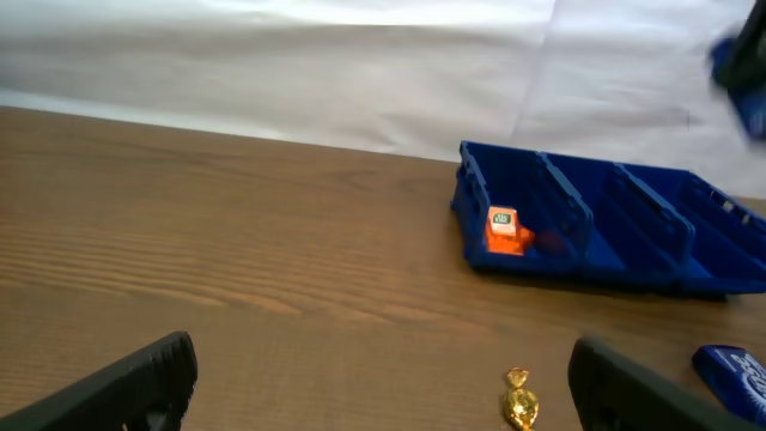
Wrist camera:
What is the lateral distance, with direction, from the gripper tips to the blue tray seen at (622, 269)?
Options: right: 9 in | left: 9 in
right: 9 in
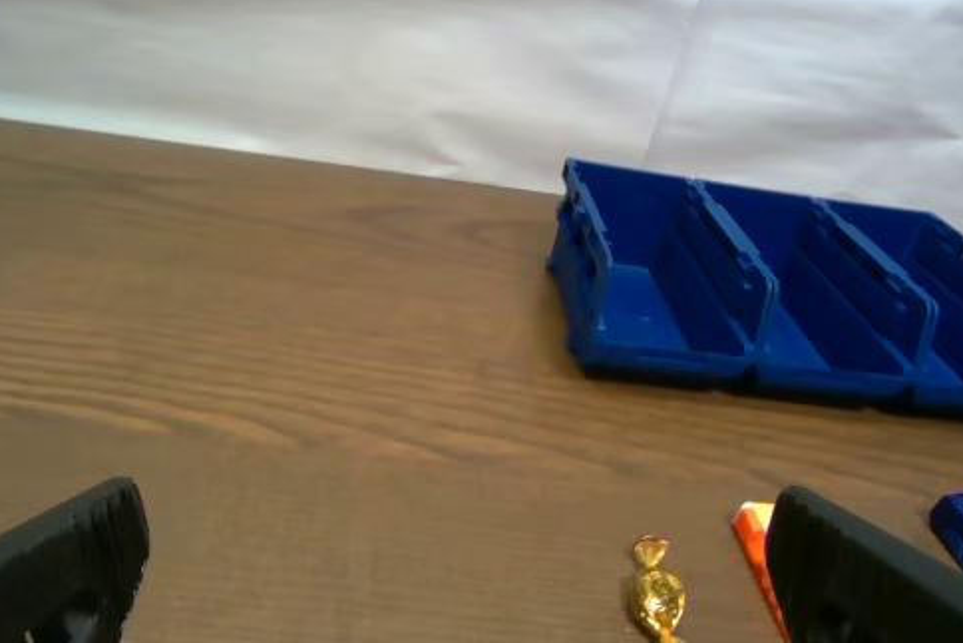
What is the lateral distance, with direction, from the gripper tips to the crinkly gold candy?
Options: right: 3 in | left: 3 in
right: 3 in
